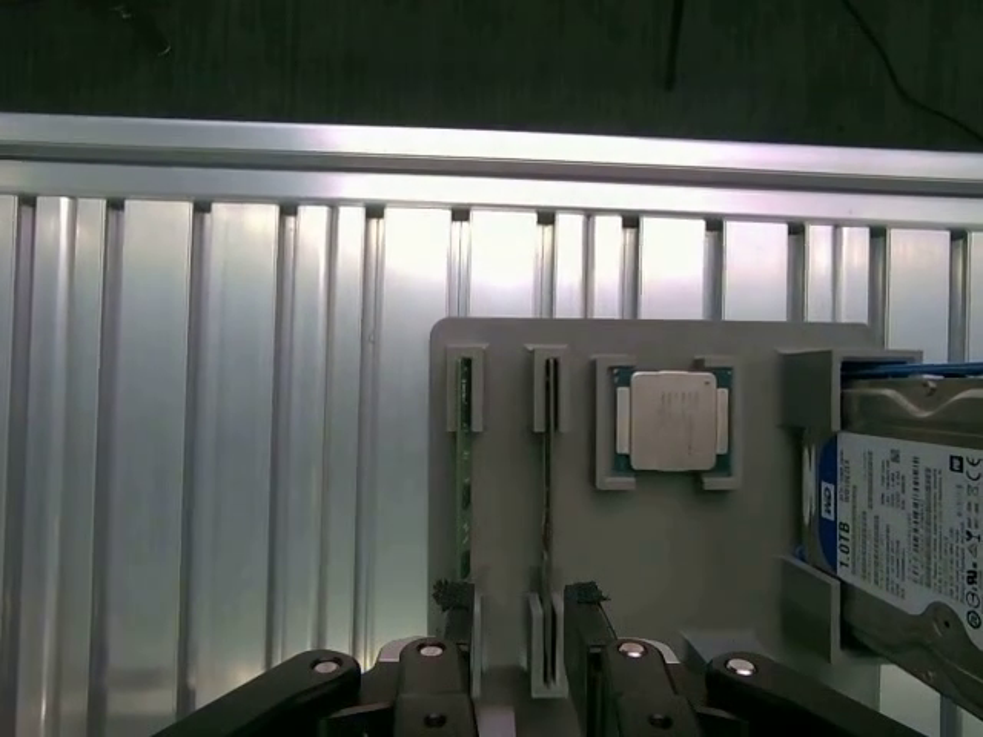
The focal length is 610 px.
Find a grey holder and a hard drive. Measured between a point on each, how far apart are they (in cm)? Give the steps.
Grey holder: at (645, 538), depth ≈ 27.2 cm
Hard drive: at (906, 524), depth ≈ 20.5 cm
Offset across the image ≈ 7.6 cm
Depth offset = 27.2 − 20.5 = 6.7 cm
Straight-line distance = √(offset across the image² + depth offset²) = √(7.6² + 6.7²) = 10.1 cm
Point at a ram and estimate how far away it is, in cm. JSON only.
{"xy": [546, 478], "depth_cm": 26.0}
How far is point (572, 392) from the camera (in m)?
0.272
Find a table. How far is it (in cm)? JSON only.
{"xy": [232, 432], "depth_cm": 27.6}
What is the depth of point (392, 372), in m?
0.277
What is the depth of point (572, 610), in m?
0.137
